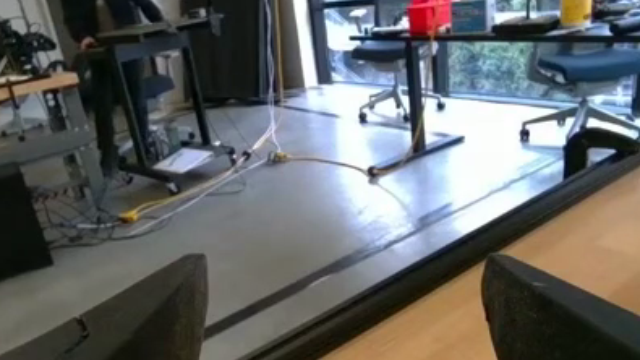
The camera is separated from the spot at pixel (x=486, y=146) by 11 feet.
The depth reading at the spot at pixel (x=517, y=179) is 9 feet.
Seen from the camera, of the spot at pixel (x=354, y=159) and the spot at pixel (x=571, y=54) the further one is the spot at pixel (x=354, y=159).
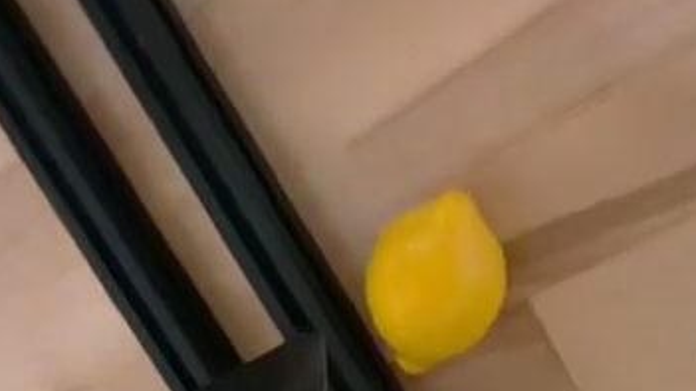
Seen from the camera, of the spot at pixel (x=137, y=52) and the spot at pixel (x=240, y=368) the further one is the spot at pixel (x=137, y=52).
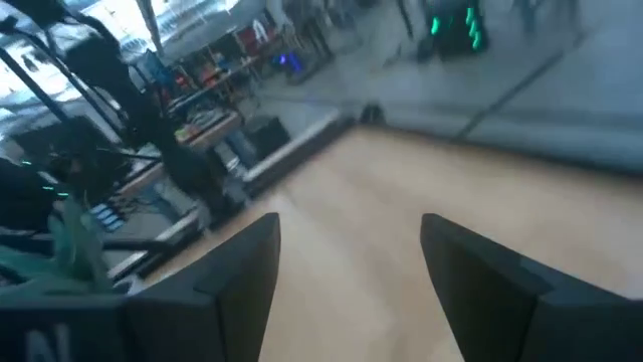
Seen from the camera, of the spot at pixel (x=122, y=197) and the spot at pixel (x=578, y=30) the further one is the spot at pixel (x=578, y=30).
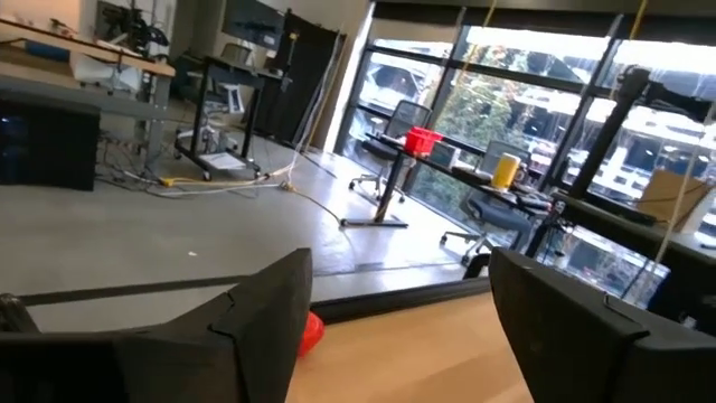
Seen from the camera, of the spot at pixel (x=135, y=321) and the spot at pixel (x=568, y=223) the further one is the spot at pixel (x=135, y=321).
